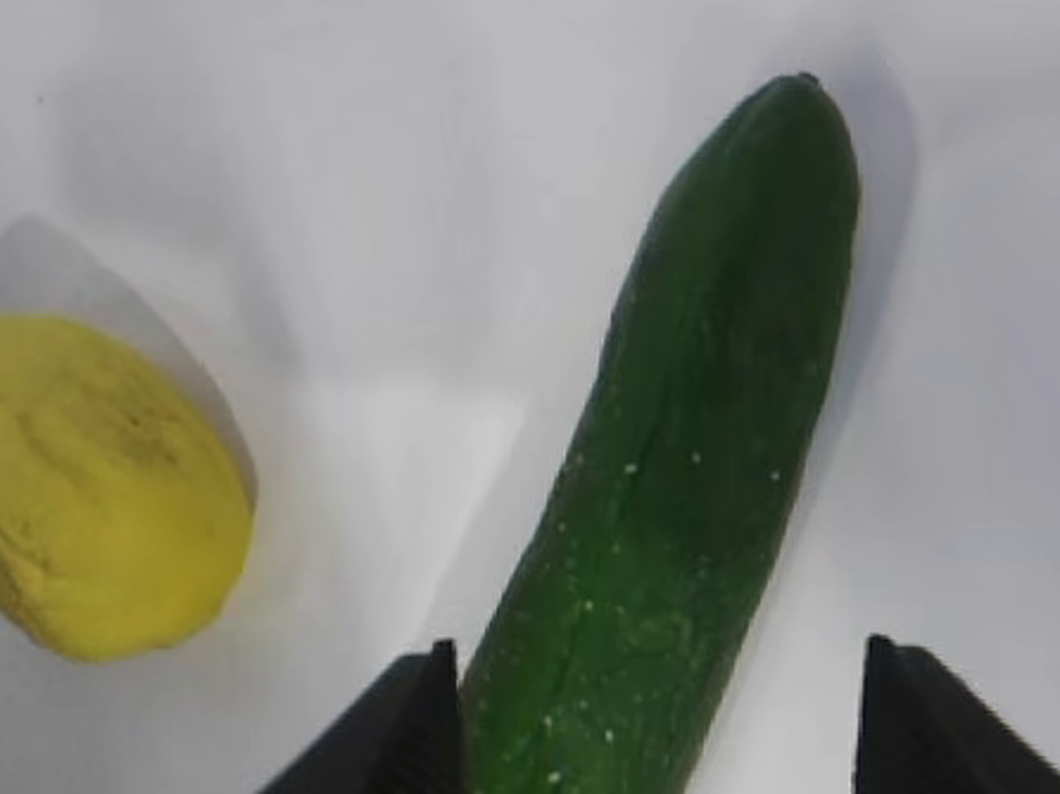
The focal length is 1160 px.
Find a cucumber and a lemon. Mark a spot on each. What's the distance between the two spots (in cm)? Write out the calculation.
Cucumber: at (602, 659), depth ≈ 17.0 cm
Lemon: at (65, 474), depth ≈ 18.7 cm
Gap across the image ≈ 9.1 cm
Depth gap = 18.7 − 17.0 = 1.7 cm
Straight-line distance = √(gap across the image² + depth gap²) = √(9.1² + 1.7²) = 9.3 cm
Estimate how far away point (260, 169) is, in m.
0.228
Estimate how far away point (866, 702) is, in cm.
11.4
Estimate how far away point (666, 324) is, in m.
0.172
